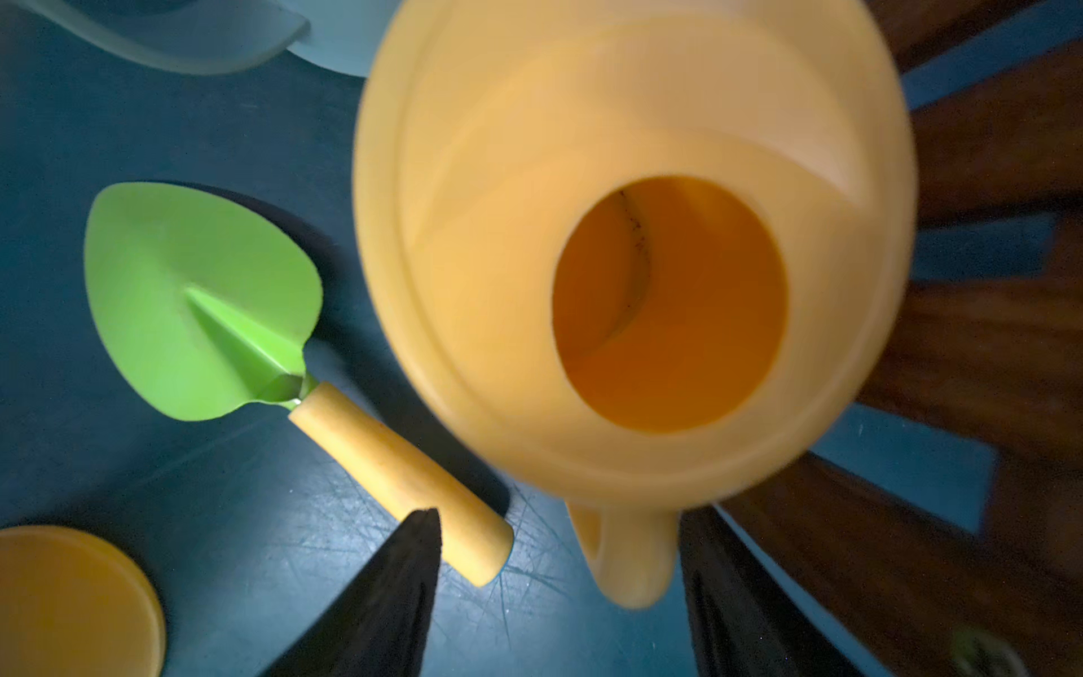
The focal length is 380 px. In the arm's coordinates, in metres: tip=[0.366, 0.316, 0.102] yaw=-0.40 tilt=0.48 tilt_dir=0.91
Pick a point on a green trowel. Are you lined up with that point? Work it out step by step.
Green trowel: pixel (205, 292)
Spot straight below the gripper: (526, 440)
Offset right in the image ≈ -0.122 m
Offset up in the image ≈ 0.062 m
Image right, in the arm's axes = (cos(yaw), sin(yaw)) = (cos(-0.40), sin(-0.40)) = (0.921, -0.389)
Image up, in the arm's axes = (-sin(yaw), cos(yaw)) = (0.389, 0.921)
Move = offset right × image right + offset up × image up = -0.122 × (0.921, -0.389) + 0.062 × (0.389, 0.921) = (-0.088, 0.105) m
Goal = tip + move = (0.366, 0.316) + (-0.088, 0.105) = (0.278, 0.421) m
Distance to move = √((-0.088)² + 0.105²) = 0.137 m
Lined up (within 0.02 m)? 0.137 ≥ 0.02, so no
